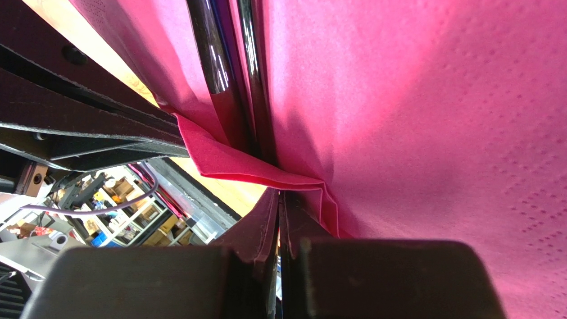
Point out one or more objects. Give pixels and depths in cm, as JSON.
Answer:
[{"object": "napkin", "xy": [415, 112], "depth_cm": 6.3}, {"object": "utensils", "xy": [221, 71], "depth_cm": 10.0}]

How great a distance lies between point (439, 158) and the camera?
2.64 inches

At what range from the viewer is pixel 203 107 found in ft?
0.44

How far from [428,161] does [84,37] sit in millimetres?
252

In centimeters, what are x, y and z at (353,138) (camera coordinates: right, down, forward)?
(2.0, -0.6, 8.2)

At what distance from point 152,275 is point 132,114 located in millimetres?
127

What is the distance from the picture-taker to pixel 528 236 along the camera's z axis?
6.6 centimetres

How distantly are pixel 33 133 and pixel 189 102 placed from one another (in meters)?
0.07

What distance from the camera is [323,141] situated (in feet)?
0.30

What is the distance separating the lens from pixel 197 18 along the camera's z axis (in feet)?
0.28

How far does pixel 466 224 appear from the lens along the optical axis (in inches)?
3.06

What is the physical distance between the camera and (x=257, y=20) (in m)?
0.07

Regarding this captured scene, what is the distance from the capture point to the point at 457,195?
7.2 centimetres

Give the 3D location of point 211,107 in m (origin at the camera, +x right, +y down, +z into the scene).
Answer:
(-0.032, -0.023, 0.128)

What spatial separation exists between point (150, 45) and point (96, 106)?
0.04 meters

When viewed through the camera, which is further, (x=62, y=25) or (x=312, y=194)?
(x=62, y=25)

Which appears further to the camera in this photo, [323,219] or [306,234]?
[323,219]

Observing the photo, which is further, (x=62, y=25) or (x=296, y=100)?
(x=62, y=25)
